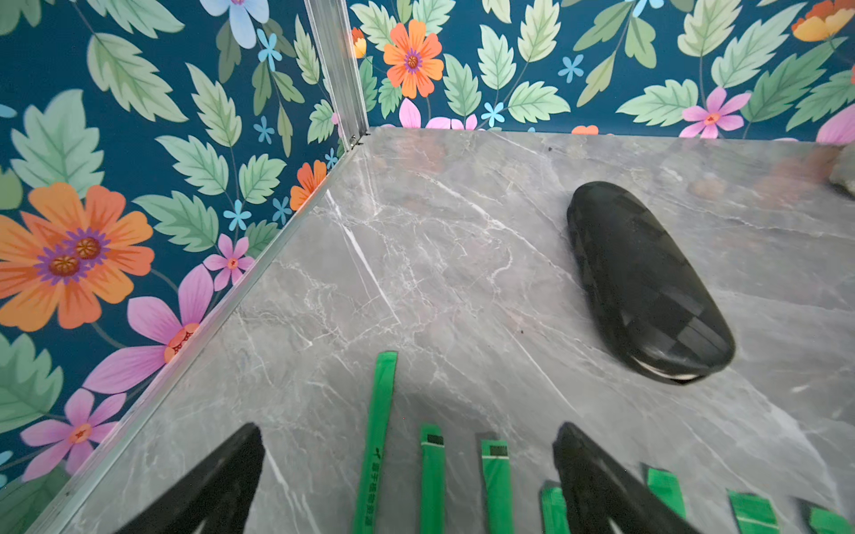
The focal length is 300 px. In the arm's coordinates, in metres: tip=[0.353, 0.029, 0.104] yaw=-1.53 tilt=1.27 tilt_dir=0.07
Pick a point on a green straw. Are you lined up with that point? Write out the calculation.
Green straw: at (384, 371)
Going straight down, the gripper lands at: (430, 498)
Offset right in the picture ≈ -0.028 m
Offset up in the picture ≈ 0.067 m
Picture right, in the arm's axes = (cos(yaw), sin(yaw)) = (cos(-1.53), sin(-1.53)) = (0.041, -0.999)
Picture up, in the arm's axes = (-sin(yaw), cos(yaw)) = (0.999, 0.041)
Move = offset right × picture right + offset up × picture up = -0.028 × (0.041, -0.999) + 0.067 × (0.999, 0.041) = (0.066, 0.031) m
New position = tip + move = (0.353, 0.029) + (0.066, 0.031) = (0.419, 0.060) m
Length of the move = √(0.066² + 0.031²) = 0.073 m
Lined up (within 0.02 m)? 0.073 ≥ 0.02, so no
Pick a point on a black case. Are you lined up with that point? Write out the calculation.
Black case: at (657, 314)
Going straight down, the gripper lands at: (430, 498)
Offset right in the picture ≈ 0.137 m
Offset up in the picture ≈ 0.072 m
Picture right, in the arm's axes = (cos(yaw), sin(yaw)) = (cos(-1.53), sin(-1.53)) = (0.041, -0.999)
Picture up, in the arm's axes = (-sin(yaw), cos(yaw)) = (0.999, 0.041)
Move = offset right × picture right + offset up × picture up = 0.137 × (0.041, -0.999) + 0.072 × (0.999, 0.041) = (0.078, -0.134) m
New position = tip + move = (0.353, 0.029) + (0.078, -0.134) = (0.431, -0.105) m
Length of the move = √(0.078² + (-0.134)²) = 0.155 m
Lined up (within 0.02 m)? 0.155 ≥ 0.02, so no
